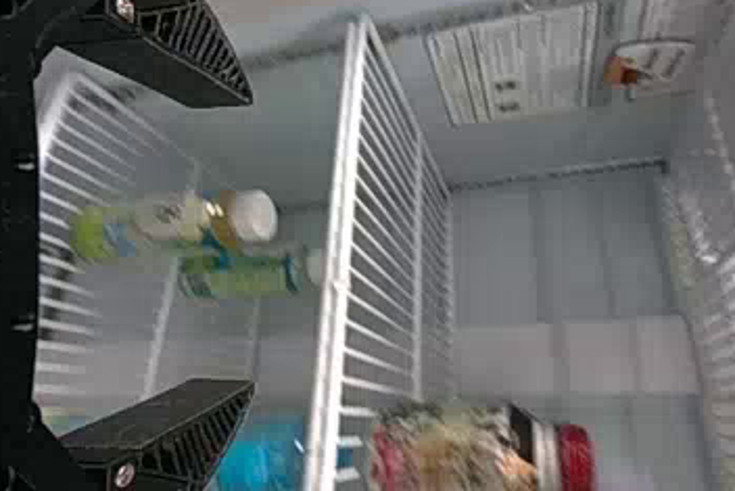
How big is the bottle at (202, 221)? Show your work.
Physical size ≈ 18.7 cm
Opposite edges: (71, 232), (277, 216)
Size in the image = √((277 − 71)² + (232 − 216)²) = 207 px
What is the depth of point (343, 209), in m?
0.290
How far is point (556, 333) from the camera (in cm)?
54.5
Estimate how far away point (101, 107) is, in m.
0.451
